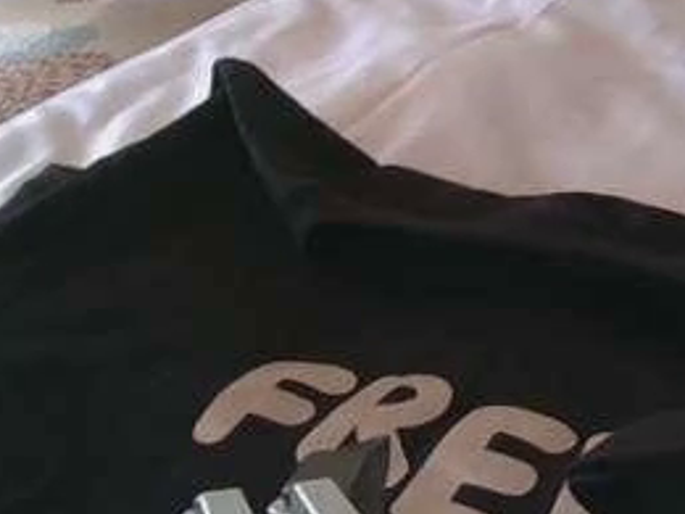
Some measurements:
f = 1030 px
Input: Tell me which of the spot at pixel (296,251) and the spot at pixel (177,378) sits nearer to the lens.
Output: The spot at pixel (177,378), it seems.
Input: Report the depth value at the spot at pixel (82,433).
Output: Roughly 13.1in.
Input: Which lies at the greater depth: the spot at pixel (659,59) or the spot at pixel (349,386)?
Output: the spot at pixel (659,59)
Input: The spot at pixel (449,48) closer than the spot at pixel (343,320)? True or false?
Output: false
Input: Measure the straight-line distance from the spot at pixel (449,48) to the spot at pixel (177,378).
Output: It's about 12.3in.
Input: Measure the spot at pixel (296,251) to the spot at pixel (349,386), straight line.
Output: It's about 3.5in.
